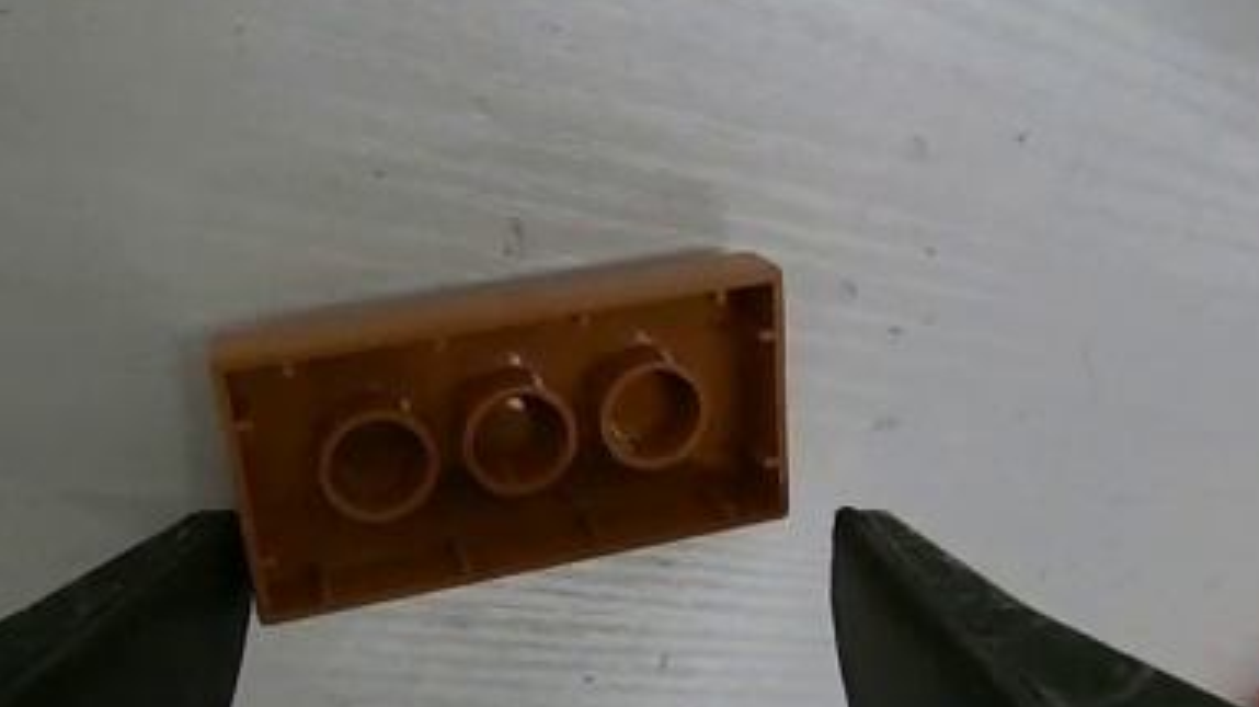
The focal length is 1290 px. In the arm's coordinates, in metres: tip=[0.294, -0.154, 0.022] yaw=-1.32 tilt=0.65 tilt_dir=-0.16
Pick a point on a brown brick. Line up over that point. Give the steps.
Brown brick: pixel (501, 435)
Spot straight below the gripper: (531, 536)
Gap right in the image ≈ -0.002 m
Gap up in the image ≈ 0.012 m
Image right, in the arm's axes = (cos(yaw), sin(yaw)) = (cos(-1.32), sin(-1.32)) = (0.248, -0.969)
Image up, in the arm's axes = (-sin(yaw), cos(yaw)) = (0.969, 0.248)
Move = gap right · image right + gap up · image up = -0.002 · (0.248, -0.969) + 0.012 · (0.969, 0.248) = (0.011, 0.005) m
New position = tip + move = (0.294, -0.154) + (0.011, 0.005) = (0.305, -0.149) m
Length of the move = √(0.011² + 0.005²) = 0.012 m
Lined up before moving (within 0.02 m)? 0.012 < 0.02, so yes
